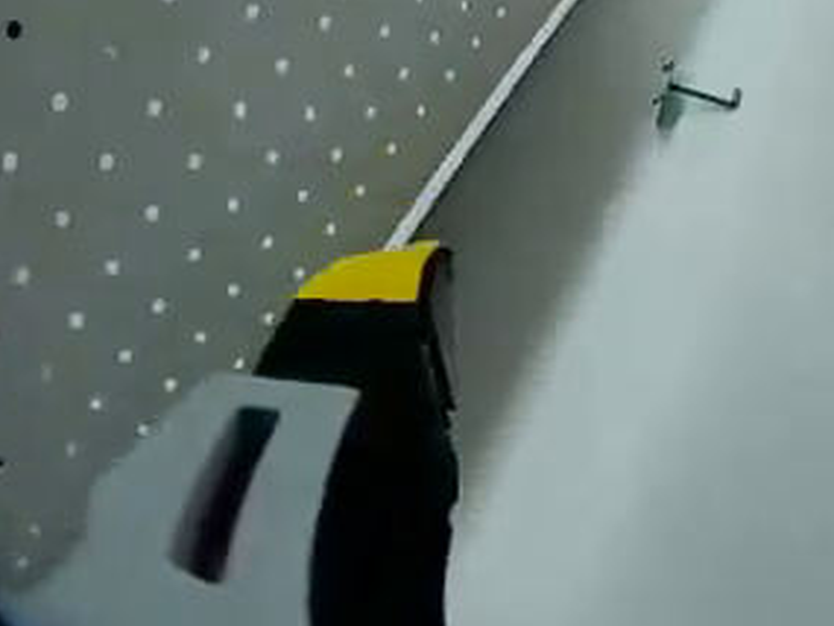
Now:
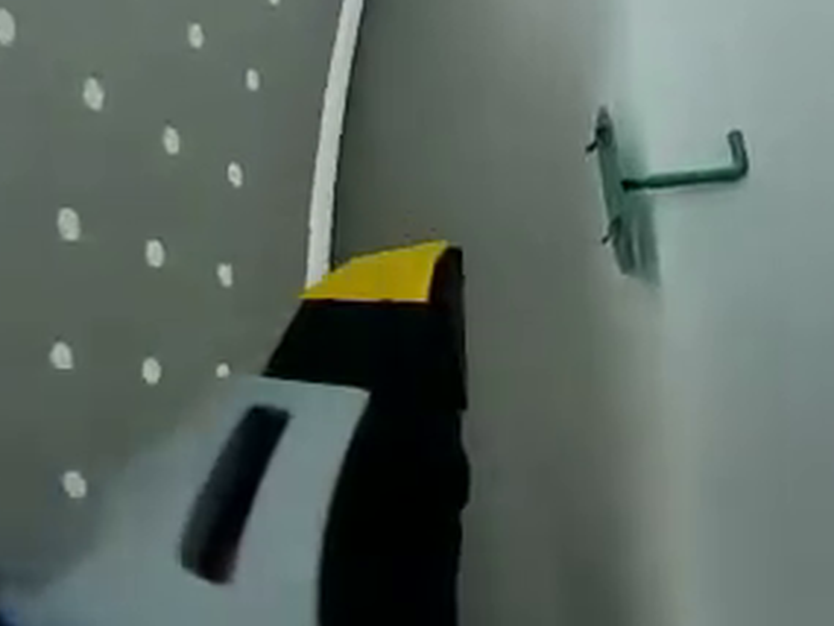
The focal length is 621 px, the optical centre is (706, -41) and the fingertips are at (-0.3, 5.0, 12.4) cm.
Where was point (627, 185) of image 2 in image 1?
[673, 87]
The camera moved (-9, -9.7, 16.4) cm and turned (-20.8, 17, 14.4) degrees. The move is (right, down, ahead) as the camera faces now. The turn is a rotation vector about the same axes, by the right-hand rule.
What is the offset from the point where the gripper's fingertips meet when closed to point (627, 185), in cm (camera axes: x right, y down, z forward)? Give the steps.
In image 1: (673, 87)
Lens distortion: small
Corrected for the turn = (673, 87) rotated by (20.8, -17, -14.4) degrees = (487, -111)
Shift in y = -111 - 185 = -296 px
Pixels from centre = -111 - (-41) = -70 px
Depth = (focal length * move down - pixels from centre * move ahead) / shift = (621 * (-9.7) - (-70) * 16.4) / (-296) = (-6023.7 - (-1148)) / (-296) = -4875.7 / (-296) = 16.5 cm
Right of the camera ≈ -2.2 cm
Down from the camera ≈ 6.4 cm
Offset = (right, down, depth) - fingertips = (-2.2, 6.4, 16.5) - (-0.3, 5.0, 12.4) = (-1.9, 1.4, 4.1) cm
Between the fingers? no
